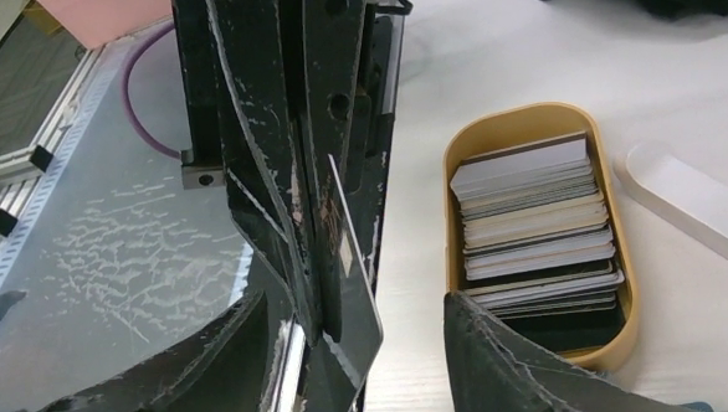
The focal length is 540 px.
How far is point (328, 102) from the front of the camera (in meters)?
0.185

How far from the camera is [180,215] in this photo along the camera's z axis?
1.768 feet

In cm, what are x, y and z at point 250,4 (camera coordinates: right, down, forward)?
(-3.5, -6.2, 16.9)

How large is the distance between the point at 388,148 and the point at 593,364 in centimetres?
26.8

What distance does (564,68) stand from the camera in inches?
17.68

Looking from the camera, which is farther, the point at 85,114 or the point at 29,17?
the point at 29,17

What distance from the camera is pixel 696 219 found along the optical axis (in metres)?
0.308

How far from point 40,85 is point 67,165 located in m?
3.239

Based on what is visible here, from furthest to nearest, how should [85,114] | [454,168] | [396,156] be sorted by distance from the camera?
[85,114], [396,156], [454,168]

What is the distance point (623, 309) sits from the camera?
29.7cm

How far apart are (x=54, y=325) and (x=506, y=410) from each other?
54.5 cm

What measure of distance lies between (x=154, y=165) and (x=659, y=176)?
509 mm

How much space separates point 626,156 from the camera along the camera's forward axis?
339mm

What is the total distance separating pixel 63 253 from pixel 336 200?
516mm

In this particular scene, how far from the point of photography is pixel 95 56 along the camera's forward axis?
0.902m

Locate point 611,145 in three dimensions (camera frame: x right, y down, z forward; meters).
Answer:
(0.176, -0.042, 0.384)

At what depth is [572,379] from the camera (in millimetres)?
84

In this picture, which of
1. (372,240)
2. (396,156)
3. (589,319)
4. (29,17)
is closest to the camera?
(589,319)

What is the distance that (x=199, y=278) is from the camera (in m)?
0.471

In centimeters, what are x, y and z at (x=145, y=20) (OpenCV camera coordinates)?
(-35.5, -30.1, 88.8)

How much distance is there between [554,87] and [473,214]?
155mm

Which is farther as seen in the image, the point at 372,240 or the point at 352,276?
the point at 372,240

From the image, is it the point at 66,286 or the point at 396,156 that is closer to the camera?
the point at 396,156
